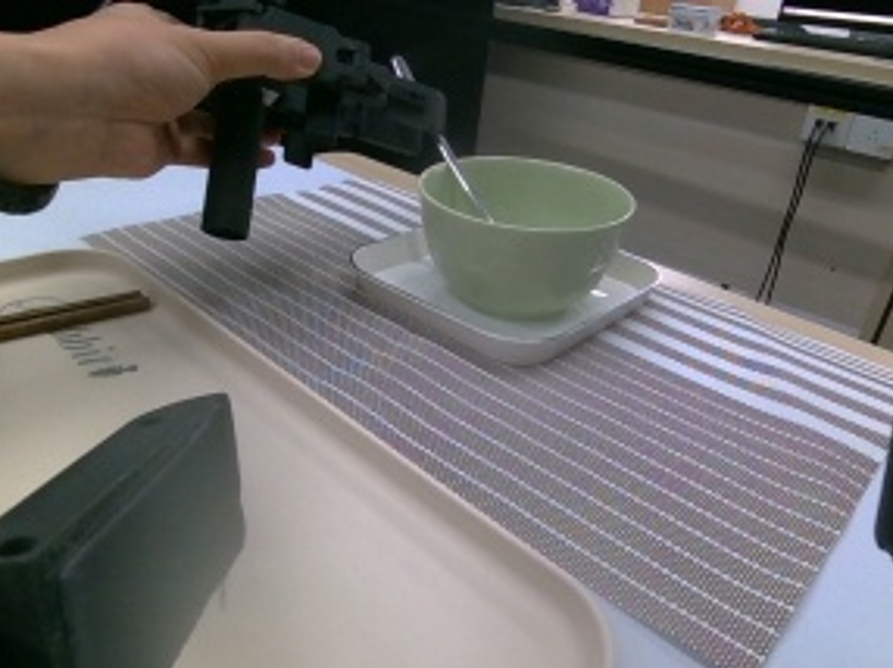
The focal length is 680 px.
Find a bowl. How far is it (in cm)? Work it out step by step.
Location: (526, 263)
Edge pixels: (426, 237), (616, 237)
Span in pixels = 616 - 426 = 190 px
Real span ≈ 10.0 cm
Distance = focal length * real span / span in pixels = 680 * 10.0 / 190 = 35.8 cm
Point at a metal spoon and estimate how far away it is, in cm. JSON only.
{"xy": [451, 163], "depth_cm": 40.0}
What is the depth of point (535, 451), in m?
0.289
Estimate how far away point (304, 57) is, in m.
0.331
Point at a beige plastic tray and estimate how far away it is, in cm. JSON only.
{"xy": [394, 632], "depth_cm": 20.3}
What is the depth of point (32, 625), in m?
0.053
